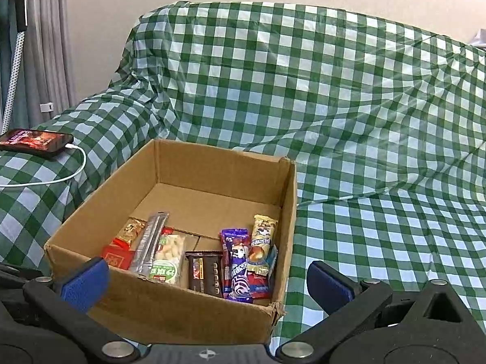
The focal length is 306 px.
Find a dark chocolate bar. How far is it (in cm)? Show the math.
Location: (205, 270)
Endpoints: (187, 274), (222, 274)
Span in pixels = 222 − 187 = 35 px
Actual span ≈ 4.7 cm
Depth = focal length × actual span / span in pixels = 306 × 4.7 / 35 = 41.1 cm
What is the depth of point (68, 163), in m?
0.493
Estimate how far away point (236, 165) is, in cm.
56.9
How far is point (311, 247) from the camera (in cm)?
51.9
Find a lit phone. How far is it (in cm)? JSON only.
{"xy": [32, 139], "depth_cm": 48.0}
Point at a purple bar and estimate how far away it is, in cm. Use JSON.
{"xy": [239, 267], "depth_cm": 39.7}
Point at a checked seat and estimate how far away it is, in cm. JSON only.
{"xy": [394, 243], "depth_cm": 51.8}
